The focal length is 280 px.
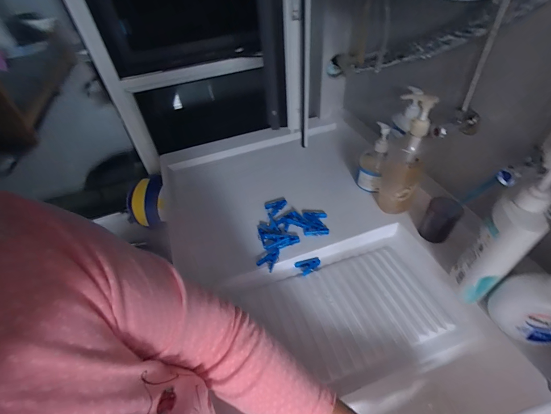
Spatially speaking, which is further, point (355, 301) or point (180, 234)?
point (180, 234)

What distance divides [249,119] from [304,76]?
2.488ft

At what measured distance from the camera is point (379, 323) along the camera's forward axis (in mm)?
511

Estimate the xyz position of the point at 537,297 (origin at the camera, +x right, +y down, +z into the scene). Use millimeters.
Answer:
(378, 131, 406)

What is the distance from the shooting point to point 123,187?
149.0 centimetres

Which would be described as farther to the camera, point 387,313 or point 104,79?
point 104,79

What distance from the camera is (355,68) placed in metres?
0.810

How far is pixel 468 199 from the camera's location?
558 mm

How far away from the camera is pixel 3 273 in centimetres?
15.6

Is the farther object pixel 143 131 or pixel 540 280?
pixel 143 131

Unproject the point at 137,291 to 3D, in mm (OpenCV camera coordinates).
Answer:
(-113, 69, 231)

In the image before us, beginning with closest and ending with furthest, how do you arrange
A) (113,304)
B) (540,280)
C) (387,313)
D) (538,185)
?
(113,304) → (538,185) → (540,280) → (387,313)

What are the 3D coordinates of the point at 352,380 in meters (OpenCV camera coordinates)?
(0.122, 0.276, 0.450)

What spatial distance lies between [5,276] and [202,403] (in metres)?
0.222

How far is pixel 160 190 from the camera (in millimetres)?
976

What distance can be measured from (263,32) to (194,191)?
1.766 ft

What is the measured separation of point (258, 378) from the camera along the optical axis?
32.3 centimetres

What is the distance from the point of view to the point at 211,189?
96.3 cm

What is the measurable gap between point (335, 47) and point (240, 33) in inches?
11.83

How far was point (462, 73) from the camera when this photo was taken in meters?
0.517

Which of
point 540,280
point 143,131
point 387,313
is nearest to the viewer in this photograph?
point 540,280

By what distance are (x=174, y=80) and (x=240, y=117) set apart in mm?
328

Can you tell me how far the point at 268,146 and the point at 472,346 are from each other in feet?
2.325
